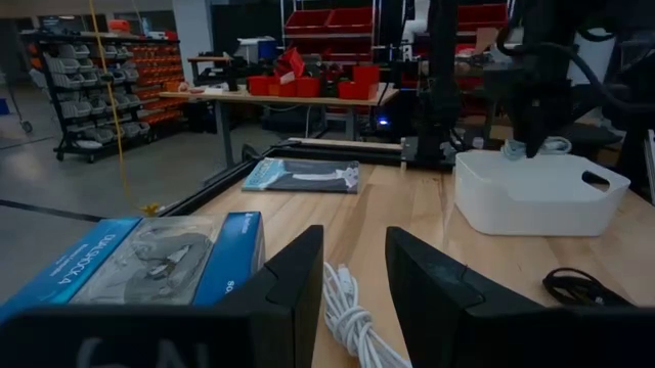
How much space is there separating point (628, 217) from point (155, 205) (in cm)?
305.0

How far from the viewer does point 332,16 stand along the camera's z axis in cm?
448.3

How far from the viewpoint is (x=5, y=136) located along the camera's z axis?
4.69 m

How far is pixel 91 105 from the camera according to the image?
13.010 ft

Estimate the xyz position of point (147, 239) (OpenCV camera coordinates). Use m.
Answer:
(-0.189, 0.055, 0.342)

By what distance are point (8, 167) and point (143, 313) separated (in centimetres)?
538.2

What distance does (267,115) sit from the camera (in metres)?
3.51

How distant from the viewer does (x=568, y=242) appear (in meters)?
0.45

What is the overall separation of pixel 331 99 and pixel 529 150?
6.460ft

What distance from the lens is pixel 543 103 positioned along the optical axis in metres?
0.42

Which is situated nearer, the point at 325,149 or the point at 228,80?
the point at 325,149

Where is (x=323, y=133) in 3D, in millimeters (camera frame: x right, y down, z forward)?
(-62, -564, 3469)

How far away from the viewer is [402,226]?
497 mm

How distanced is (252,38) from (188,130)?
6.028 feet

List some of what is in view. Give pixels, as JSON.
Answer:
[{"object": "white cable", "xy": [347, 318]}]

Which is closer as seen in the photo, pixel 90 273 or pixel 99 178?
pixel 90 273

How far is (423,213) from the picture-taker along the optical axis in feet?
1.76

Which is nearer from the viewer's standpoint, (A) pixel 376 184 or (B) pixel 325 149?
(A) pixel 376 184
